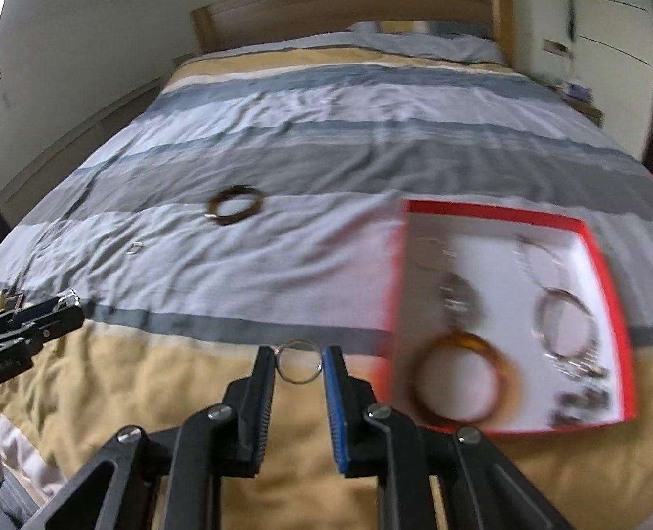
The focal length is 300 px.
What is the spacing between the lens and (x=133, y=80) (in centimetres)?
138.5

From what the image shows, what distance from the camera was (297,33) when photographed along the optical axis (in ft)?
4.282

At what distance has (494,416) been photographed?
16.7cm

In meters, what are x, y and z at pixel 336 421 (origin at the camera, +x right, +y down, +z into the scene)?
(0.003, 0.045, 0.079)

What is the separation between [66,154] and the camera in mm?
1042

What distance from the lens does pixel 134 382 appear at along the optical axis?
209 mm

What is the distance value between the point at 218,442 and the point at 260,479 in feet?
0.423

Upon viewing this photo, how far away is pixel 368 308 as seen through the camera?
24.3 centimetres

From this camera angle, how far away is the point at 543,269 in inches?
9.51

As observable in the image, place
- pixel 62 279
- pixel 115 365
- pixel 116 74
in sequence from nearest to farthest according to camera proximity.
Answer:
1. pixel 115 365
2. pixel 62 279
3. pixel 116 74

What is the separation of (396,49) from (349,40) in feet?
0.714

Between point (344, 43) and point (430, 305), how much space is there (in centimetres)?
135.7

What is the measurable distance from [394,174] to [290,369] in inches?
10.91

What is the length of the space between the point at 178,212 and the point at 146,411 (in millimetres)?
279

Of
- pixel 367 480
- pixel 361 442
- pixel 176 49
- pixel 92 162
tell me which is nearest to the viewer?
pixel 361 442

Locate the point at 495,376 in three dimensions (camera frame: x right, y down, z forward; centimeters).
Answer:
(12.9, 8.1, 18.7)

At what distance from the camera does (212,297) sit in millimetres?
265

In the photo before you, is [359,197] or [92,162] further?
[92,162]

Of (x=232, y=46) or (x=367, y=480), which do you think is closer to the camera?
(x=367, y=480)

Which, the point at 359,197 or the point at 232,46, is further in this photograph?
the point at 232,46

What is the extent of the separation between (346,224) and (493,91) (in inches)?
30.07

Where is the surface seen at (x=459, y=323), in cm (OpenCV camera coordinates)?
(10.8, 4.6, 22.2)

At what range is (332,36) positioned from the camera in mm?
1125
